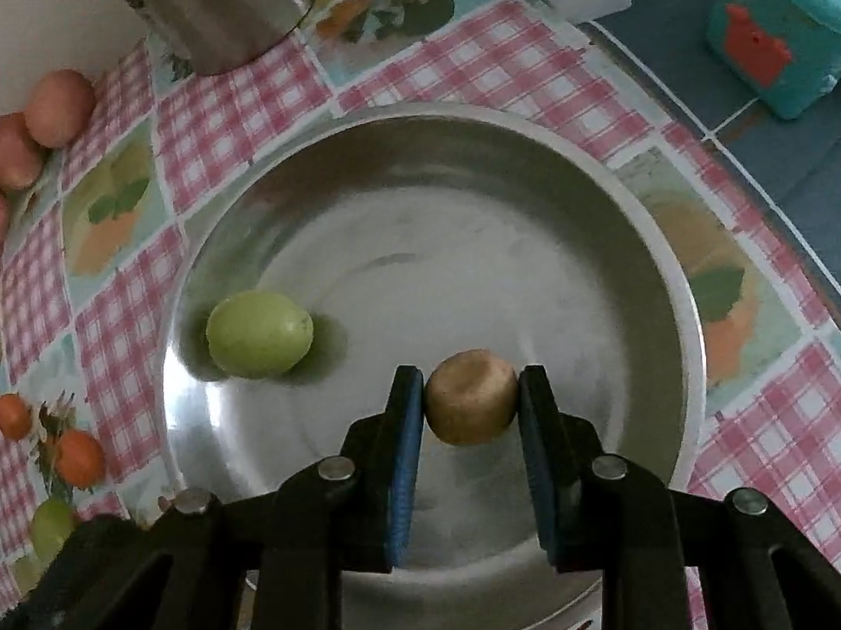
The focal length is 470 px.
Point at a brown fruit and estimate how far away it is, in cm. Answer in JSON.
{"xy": [472, 397], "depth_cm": 11.1}
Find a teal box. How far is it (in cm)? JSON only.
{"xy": [793, 13], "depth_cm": 14.3}
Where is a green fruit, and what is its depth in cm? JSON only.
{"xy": [259, 333], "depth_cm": 17.9}
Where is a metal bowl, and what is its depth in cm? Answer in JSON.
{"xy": [659, 269], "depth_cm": 15.8}
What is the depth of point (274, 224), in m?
0.22
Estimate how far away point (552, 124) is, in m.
0.22
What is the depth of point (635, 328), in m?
0.17
